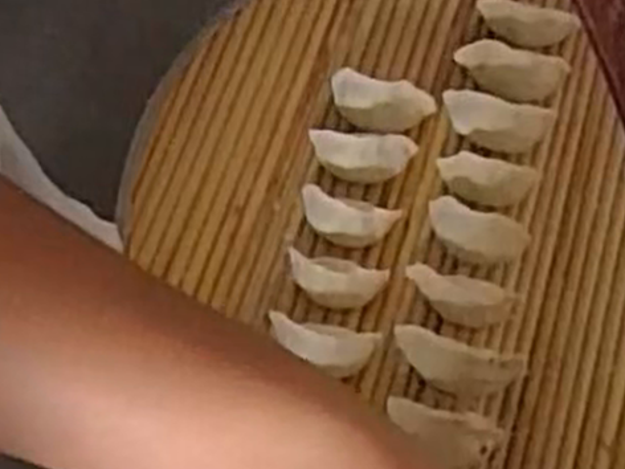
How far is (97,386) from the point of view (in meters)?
0.26

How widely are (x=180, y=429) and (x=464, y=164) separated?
0.37 metres

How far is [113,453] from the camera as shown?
10.46 inches

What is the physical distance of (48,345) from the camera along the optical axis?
0.855 ft

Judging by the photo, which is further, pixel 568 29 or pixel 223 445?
pixel 568 29

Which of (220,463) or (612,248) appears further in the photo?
(612,248)

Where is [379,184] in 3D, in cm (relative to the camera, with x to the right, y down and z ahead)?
(3.8, -2.9, 61.6)

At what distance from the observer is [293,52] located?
2.067 ft

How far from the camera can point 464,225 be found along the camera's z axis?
600 mm

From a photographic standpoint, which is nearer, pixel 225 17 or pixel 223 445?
pixel 223 445

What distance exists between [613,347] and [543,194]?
95 millimetres

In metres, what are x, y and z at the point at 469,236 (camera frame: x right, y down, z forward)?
(0.087, 0.001, 0.599)

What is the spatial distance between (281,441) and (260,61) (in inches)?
15.91

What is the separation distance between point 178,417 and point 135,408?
0.43 inches

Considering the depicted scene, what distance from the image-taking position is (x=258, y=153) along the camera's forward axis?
62.3 cm

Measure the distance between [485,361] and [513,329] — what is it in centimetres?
3.6

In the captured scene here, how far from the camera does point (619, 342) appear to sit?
61.6 centimetres

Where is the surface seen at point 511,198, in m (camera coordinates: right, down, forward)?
(0.112, -0.021, 0.608)

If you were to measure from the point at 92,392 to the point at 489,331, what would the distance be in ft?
1.20

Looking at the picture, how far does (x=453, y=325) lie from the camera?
59.1cm

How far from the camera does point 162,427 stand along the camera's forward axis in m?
0.26
